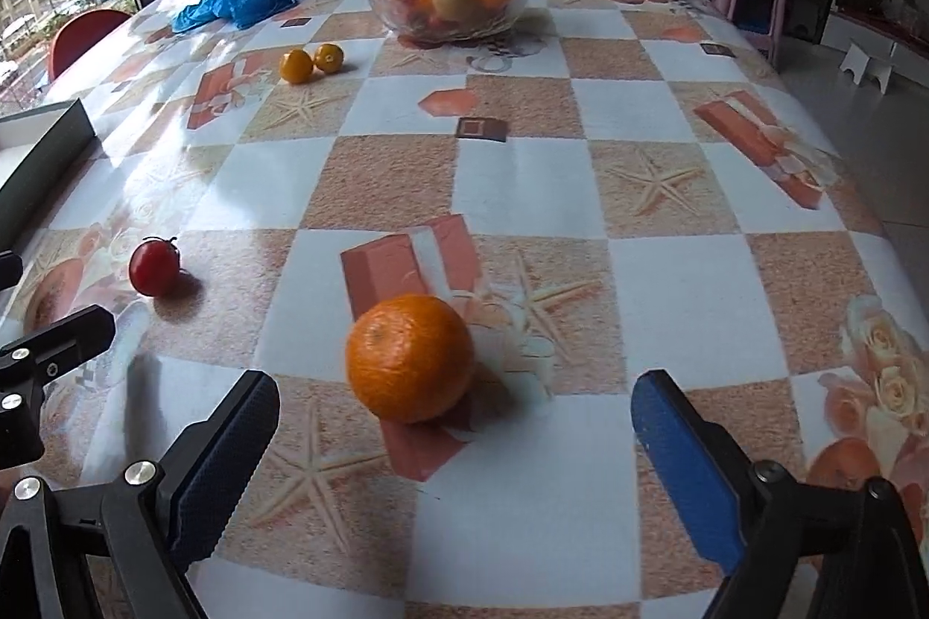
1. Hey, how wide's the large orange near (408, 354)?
1.4 inches
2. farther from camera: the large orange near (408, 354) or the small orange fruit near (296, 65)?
the small orange fruit
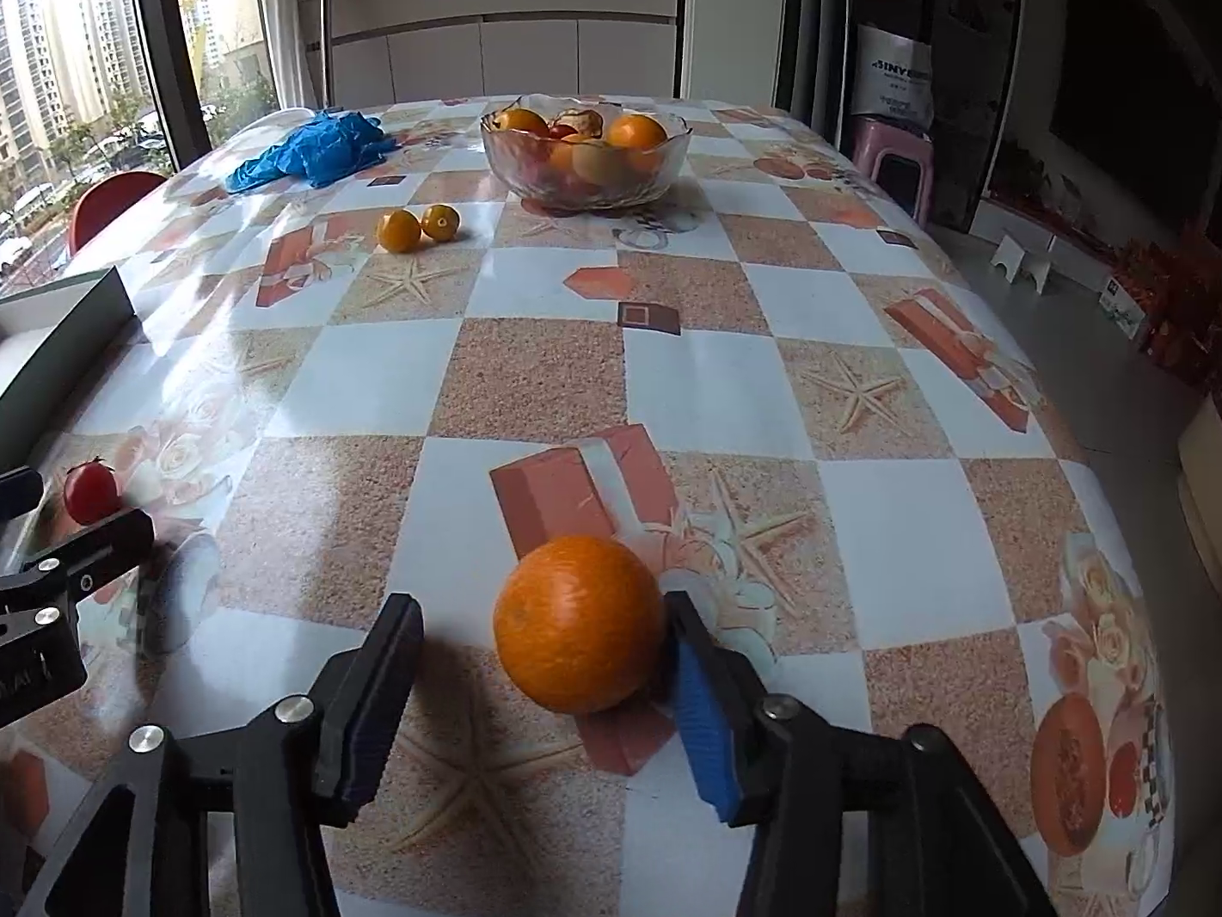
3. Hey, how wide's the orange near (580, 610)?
1.3 inches
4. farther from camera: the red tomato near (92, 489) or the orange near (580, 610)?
the red tomato
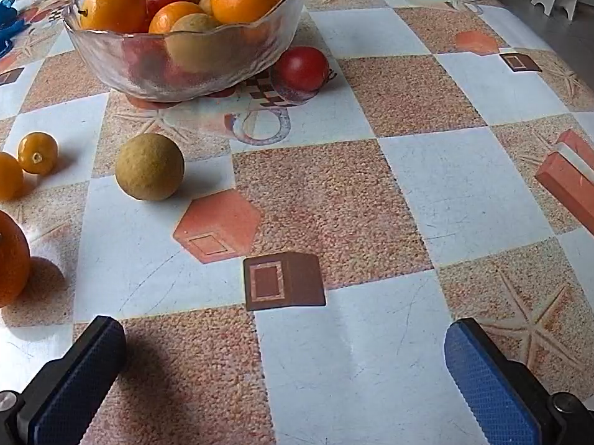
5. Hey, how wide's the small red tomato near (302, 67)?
1.0 inches
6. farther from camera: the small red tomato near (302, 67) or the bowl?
the small red tomato
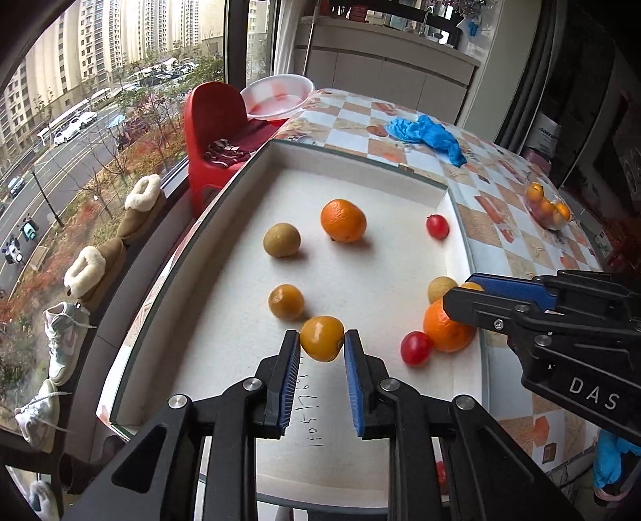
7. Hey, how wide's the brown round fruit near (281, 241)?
1.1 inches
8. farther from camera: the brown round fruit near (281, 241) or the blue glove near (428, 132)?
the blue glove
